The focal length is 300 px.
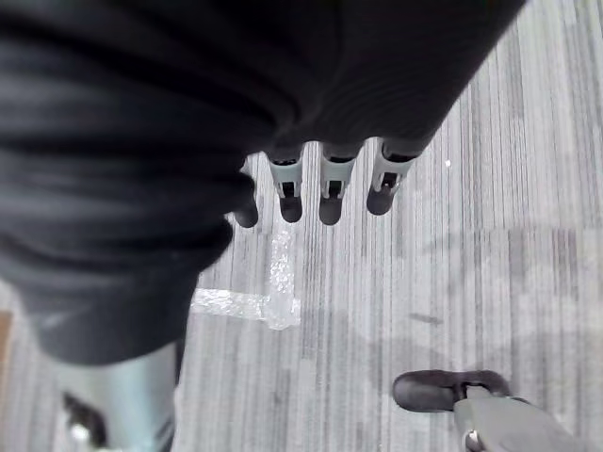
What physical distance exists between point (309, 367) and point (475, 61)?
607 millimetres

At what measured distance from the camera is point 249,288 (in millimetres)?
642

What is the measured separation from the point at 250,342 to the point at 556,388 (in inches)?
21.32

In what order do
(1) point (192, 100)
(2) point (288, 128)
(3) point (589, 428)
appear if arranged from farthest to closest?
(3) point (589, 428) > (2) point (288, 128) > (1) point (192, 100)

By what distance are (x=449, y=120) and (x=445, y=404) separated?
0.505 meters

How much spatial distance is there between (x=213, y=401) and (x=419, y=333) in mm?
449

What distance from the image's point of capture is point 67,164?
50 mm

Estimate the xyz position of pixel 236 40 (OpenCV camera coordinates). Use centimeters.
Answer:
(-0.8, -3.3, 4.9)

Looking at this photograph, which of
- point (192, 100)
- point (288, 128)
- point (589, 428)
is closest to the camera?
point (192, 100)

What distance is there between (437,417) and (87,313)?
0.625 meters

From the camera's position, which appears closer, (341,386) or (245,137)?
(245,137)

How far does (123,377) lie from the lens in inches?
3.01

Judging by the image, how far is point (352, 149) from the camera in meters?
0.117

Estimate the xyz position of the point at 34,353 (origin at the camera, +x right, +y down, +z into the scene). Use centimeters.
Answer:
(-58.1, 25.8, 68.6)

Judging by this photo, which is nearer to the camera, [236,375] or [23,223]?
[23,223]

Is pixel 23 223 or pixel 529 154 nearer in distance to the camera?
pixel 23 223

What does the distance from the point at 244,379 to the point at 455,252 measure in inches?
19.19

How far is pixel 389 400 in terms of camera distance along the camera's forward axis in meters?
0.551

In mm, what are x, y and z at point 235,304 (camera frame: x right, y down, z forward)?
(-114, 138, 649)

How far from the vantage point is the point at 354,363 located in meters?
0.579

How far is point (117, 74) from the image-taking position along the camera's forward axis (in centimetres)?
4.4

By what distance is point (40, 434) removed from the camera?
2.156 feet

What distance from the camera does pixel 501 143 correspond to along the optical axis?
54.5 centimetres
